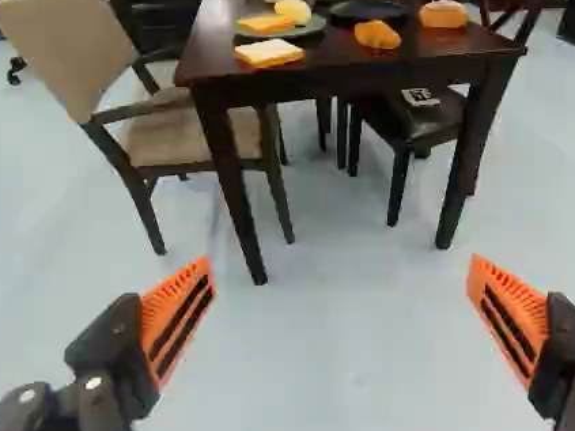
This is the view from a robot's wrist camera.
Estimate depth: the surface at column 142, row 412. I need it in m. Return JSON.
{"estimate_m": 0.13}
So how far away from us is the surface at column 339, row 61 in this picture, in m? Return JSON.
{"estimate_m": 0.68}
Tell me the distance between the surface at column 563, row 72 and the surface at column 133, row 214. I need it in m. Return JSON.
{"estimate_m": 3.24}
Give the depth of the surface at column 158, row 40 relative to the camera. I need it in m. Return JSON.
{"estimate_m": 2.92}
